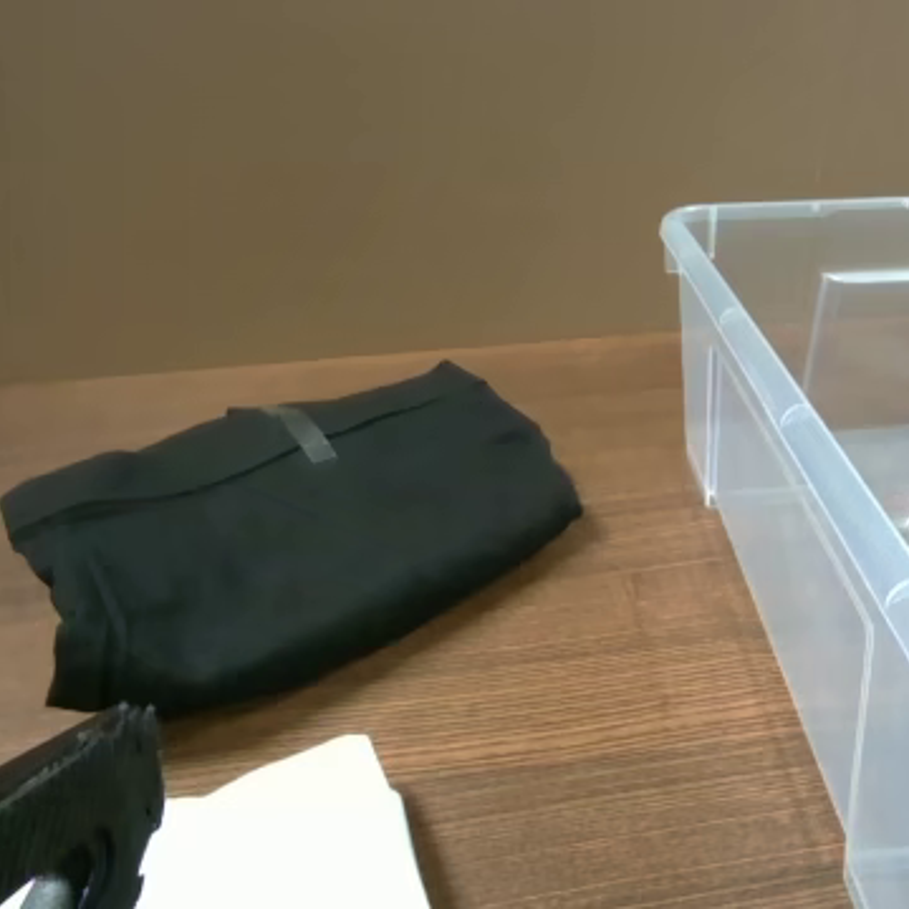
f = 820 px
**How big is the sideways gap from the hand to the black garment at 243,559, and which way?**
Left 134 mm

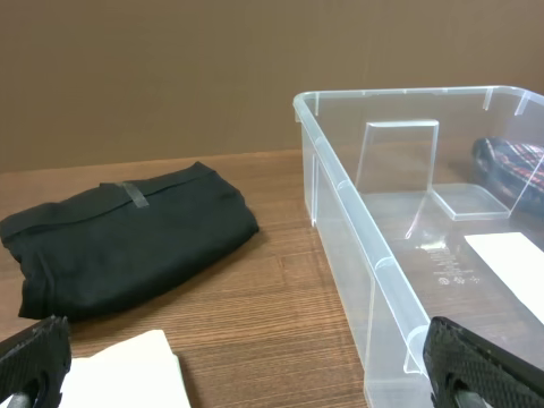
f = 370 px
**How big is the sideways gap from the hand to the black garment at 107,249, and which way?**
Left 134 mm

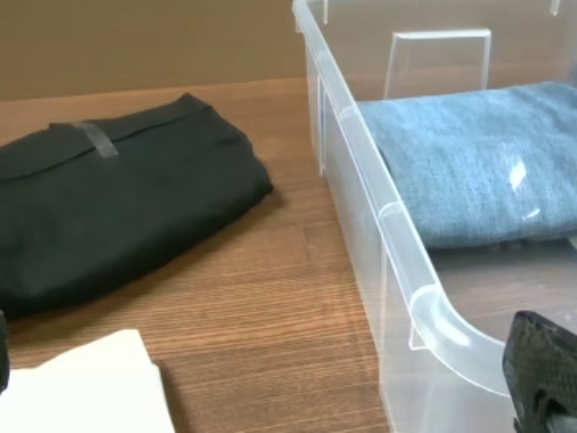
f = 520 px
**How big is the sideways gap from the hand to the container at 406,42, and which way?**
Right 130 mm

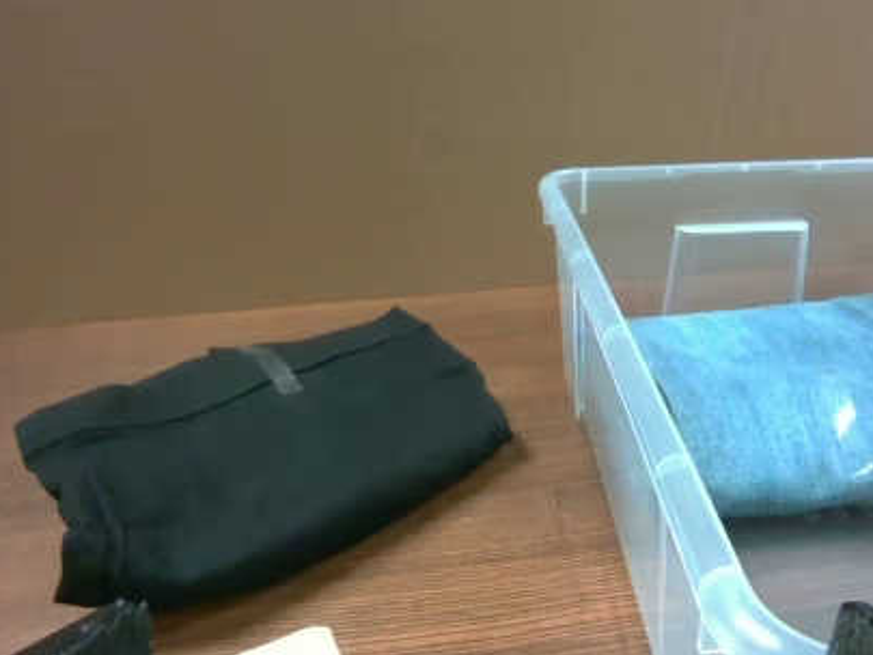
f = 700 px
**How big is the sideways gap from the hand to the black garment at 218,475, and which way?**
Left 136 mm

